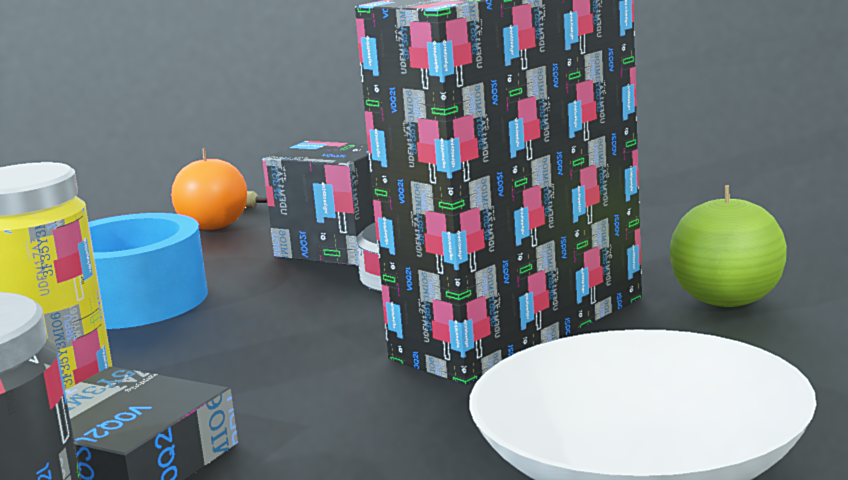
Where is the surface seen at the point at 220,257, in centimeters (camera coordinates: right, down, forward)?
(-15.2, 1.3, 94.0)

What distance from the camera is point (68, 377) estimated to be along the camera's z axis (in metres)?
0.655

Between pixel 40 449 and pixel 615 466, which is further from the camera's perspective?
pixel 615 466

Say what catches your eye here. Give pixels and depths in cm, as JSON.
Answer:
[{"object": "bowl", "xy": [642, 407], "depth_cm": 62.5}, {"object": "box", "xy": [319, 200], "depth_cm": 89.3}]

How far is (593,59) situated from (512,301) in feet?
0.478

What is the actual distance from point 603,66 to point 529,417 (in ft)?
0.735

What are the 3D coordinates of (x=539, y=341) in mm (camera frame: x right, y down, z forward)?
(66, 58, 722)

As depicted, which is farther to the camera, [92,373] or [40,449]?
[92,373]

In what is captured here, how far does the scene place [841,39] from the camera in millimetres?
1622

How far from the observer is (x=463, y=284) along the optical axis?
66.9 cm

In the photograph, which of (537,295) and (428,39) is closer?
(428,39)

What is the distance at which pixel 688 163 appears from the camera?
1.092 m

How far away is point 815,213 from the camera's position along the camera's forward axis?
36.49 inches

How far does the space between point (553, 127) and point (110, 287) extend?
306 millimetres

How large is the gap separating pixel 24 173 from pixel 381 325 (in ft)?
0.779

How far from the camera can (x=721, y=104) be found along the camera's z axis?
1.308 m

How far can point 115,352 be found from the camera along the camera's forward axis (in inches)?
30.38

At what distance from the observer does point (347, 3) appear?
8.025ft
